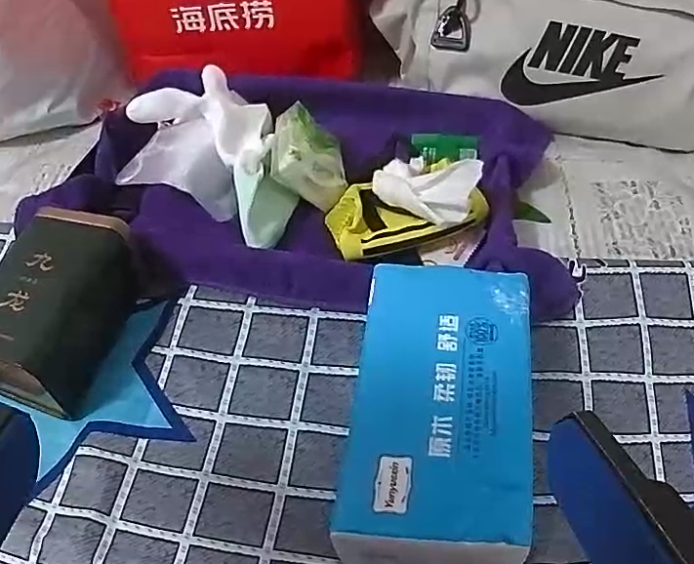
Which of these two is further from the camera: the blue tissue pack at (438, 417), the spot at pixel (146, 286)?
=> the spot at pixel (146, 286)
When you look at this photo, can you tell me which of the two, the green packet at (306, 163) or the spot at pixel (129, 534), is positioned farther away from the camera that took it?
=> the green packet at (306, 163)
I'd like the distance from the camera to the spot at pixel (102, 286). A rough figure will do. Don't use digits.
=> thirty-five centimetres
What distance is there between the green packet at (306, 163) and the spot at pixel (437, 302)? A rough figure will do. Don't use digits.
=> fifteen centimetres
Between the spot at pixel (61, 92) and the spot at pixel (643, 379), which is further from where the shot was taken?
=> the spot at pixel (61, 92)
